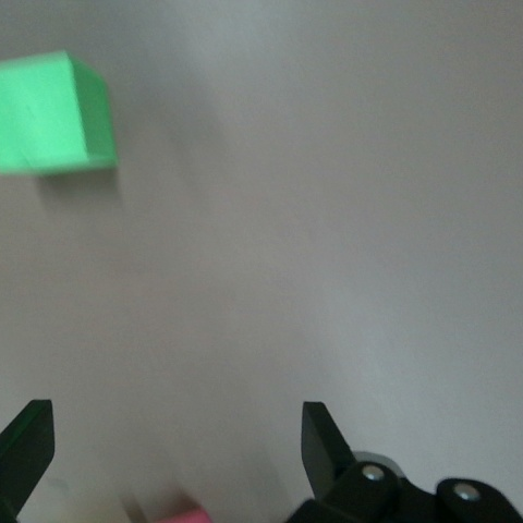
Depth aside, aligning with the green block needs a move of 8.6 cm to the left and 15.2 cm up.
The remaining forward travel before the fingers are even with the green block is 10.1 cm.
